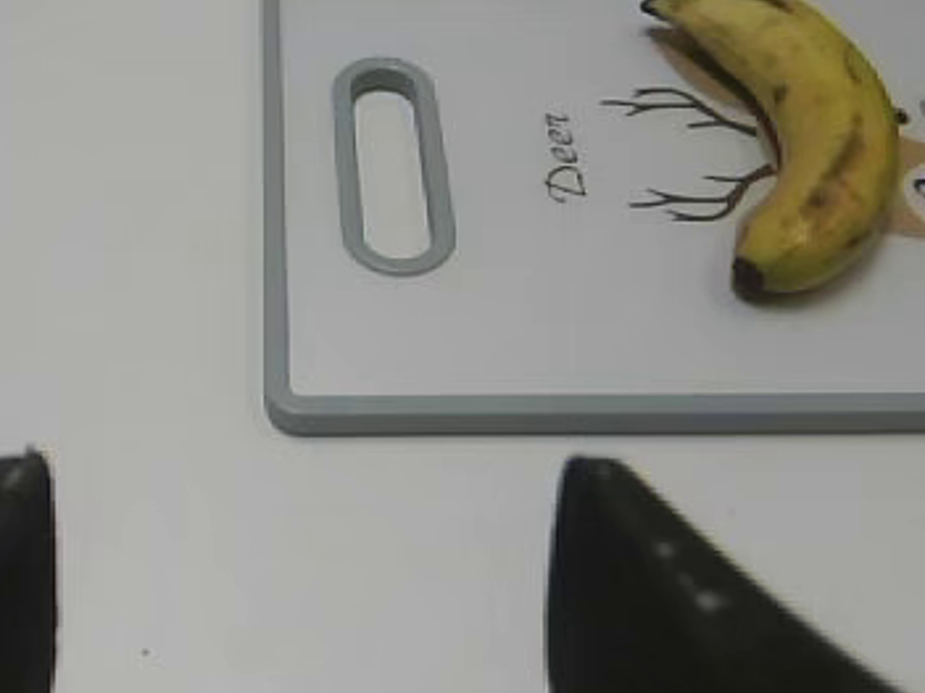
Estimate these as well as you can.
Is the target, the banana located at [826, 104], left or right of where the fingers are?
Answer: right
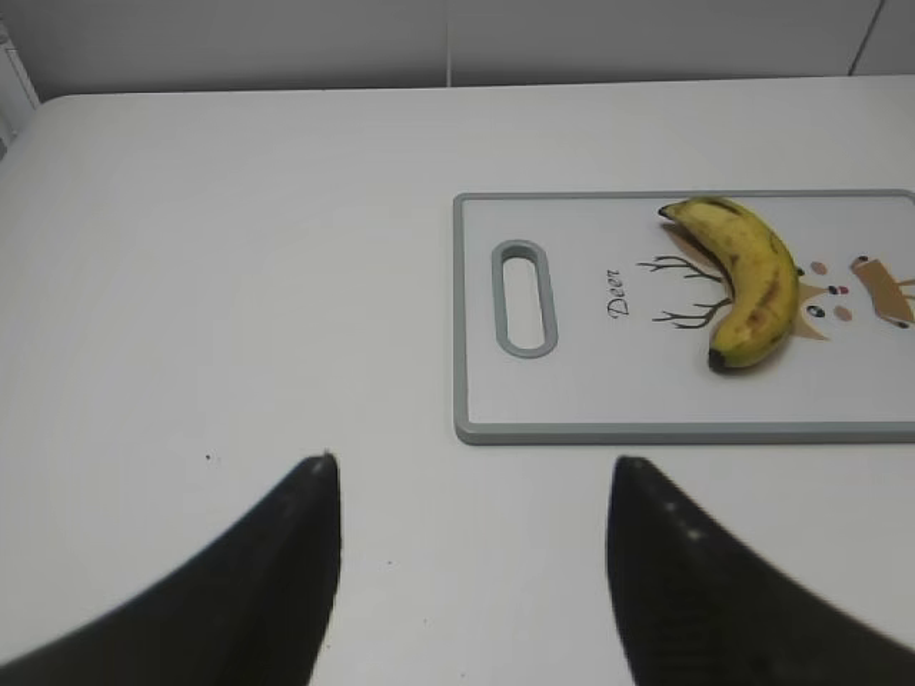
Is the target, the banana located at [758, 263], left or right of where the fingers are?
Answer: right
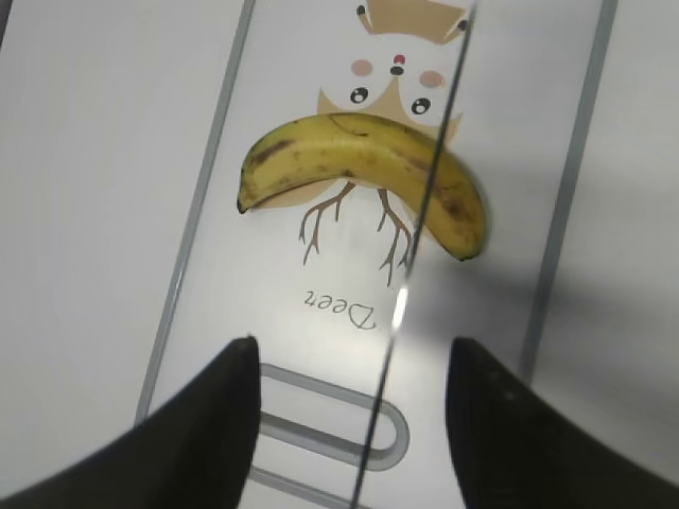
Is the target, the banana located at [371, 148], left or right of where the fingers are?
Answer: right
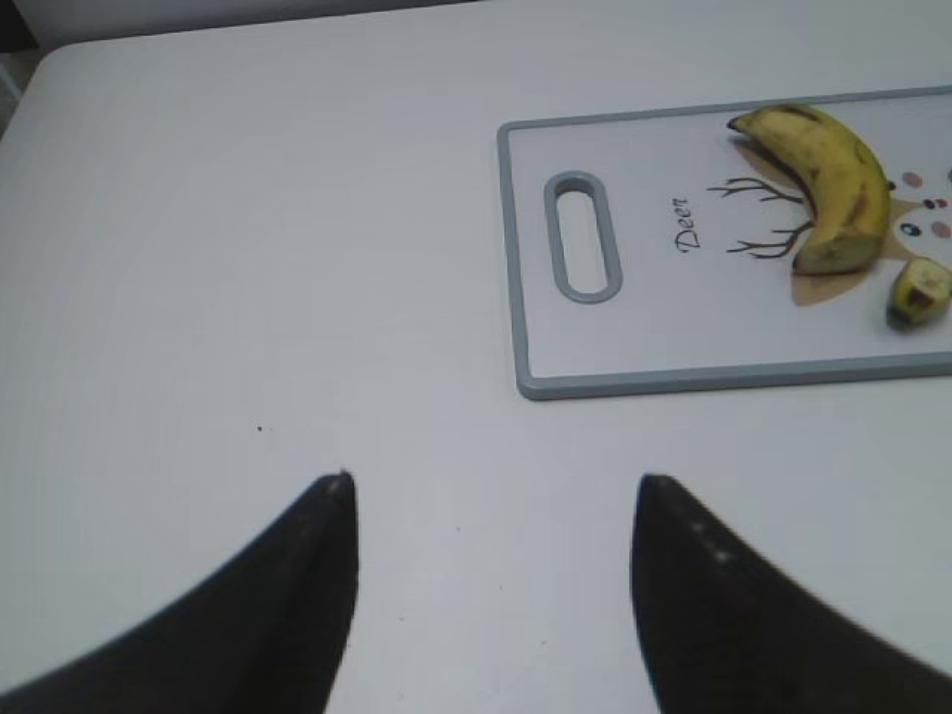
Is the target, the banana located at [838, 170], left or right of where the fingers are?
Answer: right
